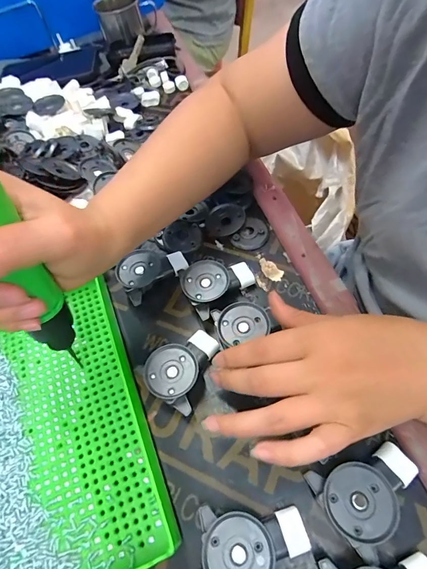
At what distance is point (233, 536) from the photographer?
21.6cm

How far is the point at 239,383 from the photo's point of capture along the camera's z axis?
239 millimetres

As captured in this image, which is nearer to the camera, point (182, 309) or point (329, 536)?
point (329, 536)

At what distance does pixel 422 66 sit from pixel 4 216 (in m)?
0.257

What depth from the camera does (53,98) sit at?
18.87 inches

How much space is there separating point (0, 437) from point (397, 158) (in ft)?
1.240

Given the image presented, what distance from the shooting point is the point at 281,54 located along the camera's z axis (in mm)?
299

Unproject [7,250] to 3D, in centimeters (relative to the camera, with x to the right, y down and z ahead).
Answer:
(-9.2, -1.5, 15.6)

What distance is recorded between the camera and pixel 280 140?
345mm

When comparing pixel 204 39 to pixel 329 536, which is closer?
pixel 329 536

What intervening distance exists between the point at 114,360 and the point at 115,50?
1.780 feet

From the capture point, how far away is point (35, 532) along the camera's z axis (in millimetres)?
240

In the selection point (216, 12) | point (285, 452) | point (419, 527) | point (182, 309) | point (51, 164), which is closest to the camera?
point (285, 452)

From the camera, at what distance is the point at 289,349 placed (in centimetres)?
22.2

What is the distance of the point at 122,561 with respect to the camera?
0.750 feet

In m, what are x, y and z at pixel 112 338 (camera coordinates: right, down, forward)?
(-0.091, 0.049, 0.313)

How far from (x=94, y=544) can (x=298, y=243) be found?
292 millimetres

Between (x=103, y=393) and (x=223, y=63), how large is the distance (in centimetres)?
121.8

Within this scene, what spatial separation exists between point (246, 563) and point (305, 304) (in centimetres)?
19.6

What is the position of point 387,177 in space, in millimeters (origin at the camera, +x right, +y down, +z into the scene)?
(139, -86, 278)

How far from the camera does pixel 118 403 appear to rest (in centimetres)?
28.2

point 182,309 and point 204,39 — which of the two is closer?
point 182,309

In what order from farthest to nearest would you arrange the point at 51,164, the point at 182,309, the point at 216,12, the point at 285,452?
the point at 216,12, the point at 51,164, the point at 182,309, the point at 285,452
